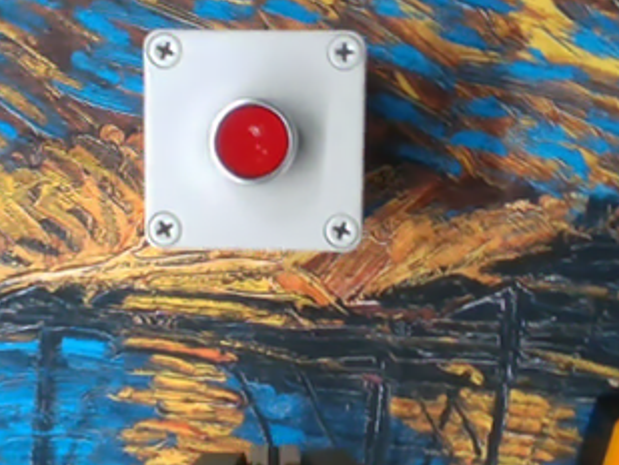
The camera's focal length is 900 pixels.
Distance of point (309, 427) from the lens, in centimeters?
Point (309, 427) sits about 39.4 cm away.
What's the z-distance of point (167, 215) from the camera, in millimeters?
Somewhere near 304 mm.
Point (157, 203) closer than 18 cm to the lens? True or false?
false
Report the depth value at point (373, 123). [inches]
The depth is 15.0 in.
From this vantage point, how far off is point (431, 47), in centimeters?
That's 37.7 cm.
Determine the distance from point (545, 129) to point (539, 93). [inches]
Around 0.6 in, point to point.
